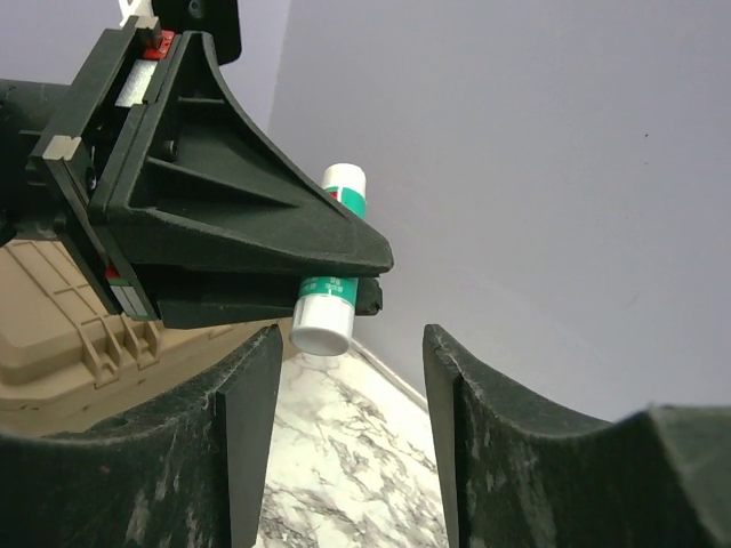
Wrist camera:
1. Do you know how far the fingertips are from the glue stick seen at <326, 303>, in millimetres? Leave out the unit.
17
